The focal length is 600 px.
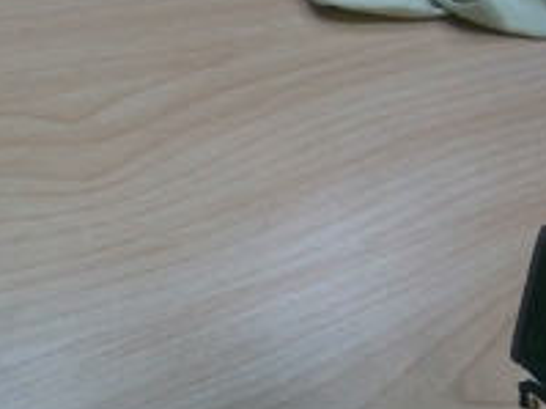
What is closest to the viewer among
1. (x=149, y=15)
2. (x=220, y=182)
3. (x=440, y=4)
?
(x=220, y=182)

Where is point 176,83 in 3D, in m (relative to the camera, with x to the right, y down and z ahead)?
(-0.033, -0.041, 0.200)

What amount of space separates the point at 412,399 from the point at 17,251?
10.0cm

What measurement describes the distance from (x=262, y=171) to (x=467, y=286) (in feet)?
0.210

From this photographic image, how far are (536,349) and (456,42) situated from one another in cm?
18.1

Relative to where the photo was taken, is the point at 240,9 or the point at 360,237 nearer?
the point at 360,237

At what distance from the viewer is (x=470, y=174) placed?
19.7cm

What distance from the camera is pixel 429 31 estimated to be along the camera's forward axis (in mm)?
253

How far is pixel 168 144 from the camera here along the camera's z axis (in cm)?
17.9

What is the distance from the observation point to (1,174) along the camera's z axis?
158 mm

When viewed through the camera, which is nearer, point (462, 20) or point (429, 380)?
point (429, 380)

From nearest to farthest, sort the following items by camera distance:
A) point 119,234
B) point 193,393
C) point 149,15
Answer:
point 193,393 < point 119,234 < point 149,15

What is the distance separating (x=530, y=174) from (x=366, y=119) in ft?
0.175

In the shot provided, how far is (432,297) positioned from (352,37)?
12.0 centimetres

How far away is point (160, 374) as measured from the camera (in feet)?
0.421

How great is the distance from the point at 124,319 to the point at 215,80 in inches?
3.89

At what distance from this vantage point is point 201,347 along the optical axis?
0.135 metres

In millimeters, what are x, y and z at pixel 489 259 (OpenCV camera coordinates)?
(58, 15, 173)

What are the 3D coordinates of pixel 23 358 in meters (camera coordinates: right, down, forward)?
(-0.055, 0.034, 0.123)

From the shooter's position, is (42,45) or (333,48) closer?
(42,45)

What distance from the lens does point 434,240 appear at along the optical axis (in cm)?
17.4

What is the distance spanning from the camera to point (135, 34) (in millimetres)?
215

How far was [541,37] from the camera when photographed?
0.264 metres
